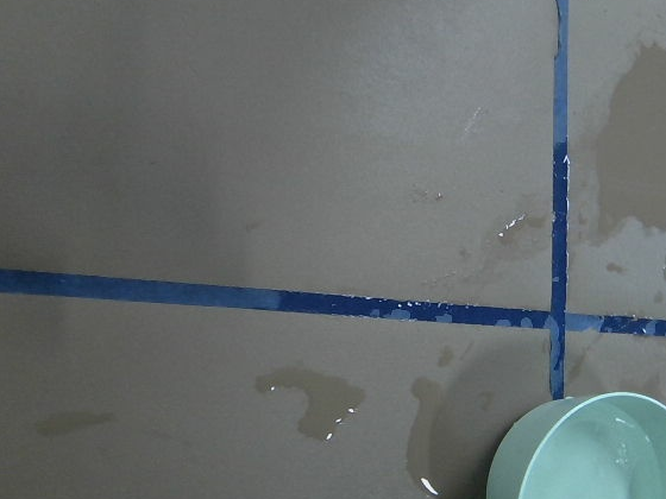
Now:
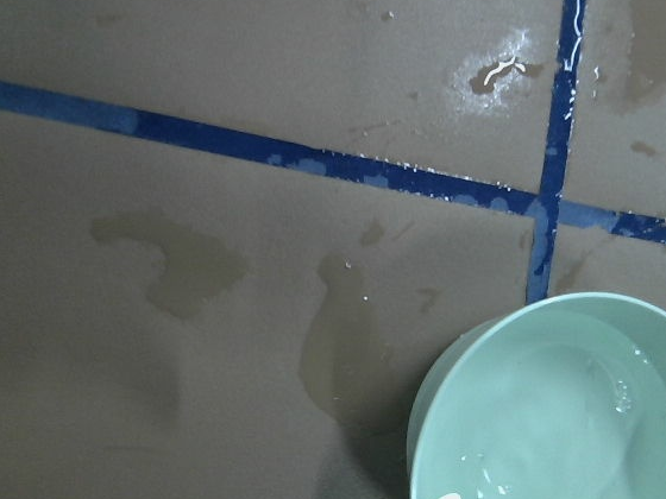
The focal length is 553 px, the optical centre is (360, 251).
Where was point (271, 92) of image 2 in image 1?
[368, 264]
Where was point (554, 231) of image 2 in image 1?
[564, 336]
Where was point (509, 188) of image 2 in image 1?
[531, 310]
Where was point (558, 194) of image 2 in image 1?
[563, 309]
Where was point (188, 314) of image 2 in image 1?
[327, 437]
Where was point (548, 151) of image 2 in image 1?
[554, 279]
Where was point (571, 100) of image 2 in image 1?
[565, 240]
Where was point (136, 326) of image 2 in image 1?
[292, 452]
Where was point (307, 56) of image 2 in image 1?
[389, 234]
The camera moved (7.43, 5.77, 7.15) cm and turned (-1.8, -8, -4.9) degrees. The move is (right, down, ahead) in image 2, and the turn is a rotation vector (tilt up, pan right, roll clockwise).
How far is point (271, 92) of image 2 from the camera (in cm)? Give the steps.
Same point in image 1: (368, 264)
Lens distortion: small
Without the rotation = (368, 264) rotated by (1.8, 8, 4.9) degrees = (445, 251)
Parallax in x = 445 - 271 = 174 px
Pixels from centre = 445 - 360 = 85 px
Depth = (focal length * move right - pixels from centre * move ahead) / parallax = (553 * 7.43 - 85 * 7.15) / 174 = (4108.79 - 607.75) / 174 = 3501.04 / 174 = 20.1 cm
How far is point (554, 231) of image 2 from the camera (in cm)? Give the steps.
Same point in image 1: (564, 336)
Lens distortion: small
Without the rotation = (564, 336) rotated by (1.8, 8, 4.9) degrees = (648, 345)
Parallax in y = 345 - 231 = 114 px
Pixels from centre = 345 - 251 = 94 px
Depth = (focal length * move down - pixels from centre * move ahead) / parallax = (553 * 5.77 - 94 * 7.15) / 114 = (3190.81 - 672.1) / 114 = 2518.71 / 114 = 22.1 cm
